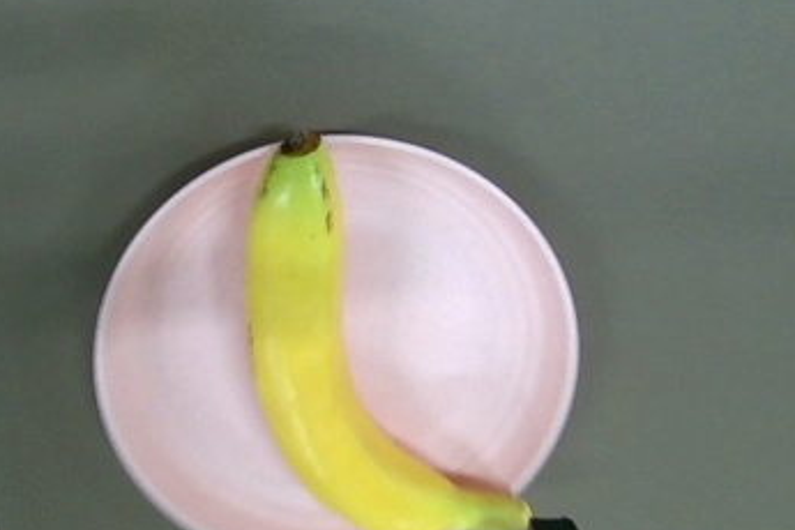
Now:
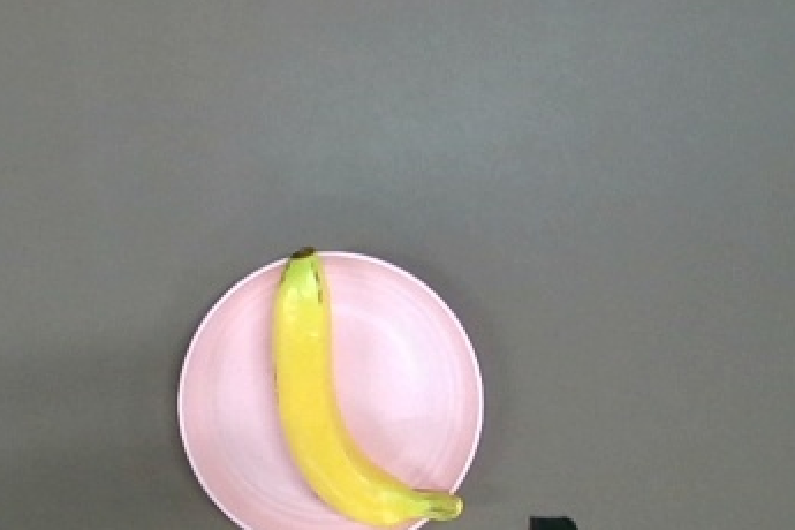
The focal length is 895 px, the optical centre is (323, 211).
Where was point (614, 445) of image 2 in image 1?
[749, 414]
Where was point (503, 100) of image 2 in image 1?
out of view
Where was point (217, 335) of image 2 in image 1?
[159, 255]
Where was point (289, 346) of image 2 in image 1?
[273, 285]
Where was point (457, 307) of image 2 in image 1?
[540, 216]
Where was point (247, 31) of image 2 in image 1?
out of view
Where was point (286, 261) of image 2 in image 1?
[273, 153]
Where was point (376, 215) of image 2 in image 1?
[423, 63]
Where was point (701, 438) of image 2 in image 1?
out of view
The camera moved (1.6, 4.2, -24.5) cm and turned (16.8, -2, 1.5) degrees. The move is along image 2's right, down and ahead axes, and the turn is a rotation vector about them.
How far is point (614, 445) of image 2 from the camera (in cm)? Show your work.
Match in image 1: (749, 414)
Lens distortion: small
Without the rotation = (749, 414) rotated by (-16.8, 2, -1.5) degrees = (852, 712)
Disparity in y = 712 − 445 = 267 px
Pixels from centre = 712 − 211 = 501 px
Depth = (focal length × move down − pixels from centre × move ahead) ÷ disparity = (895 × 4.2 − 501 × (-24.5)) ÷ 267 = (3759 − (-12274.5)) ÷ 267 = 16033.5 ÷ 267 = 60.1 cm
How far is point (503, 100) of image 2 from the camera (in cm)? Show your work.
Match in image 1: out of view, so can't triangulate
Depth ≈ 60.2 cm
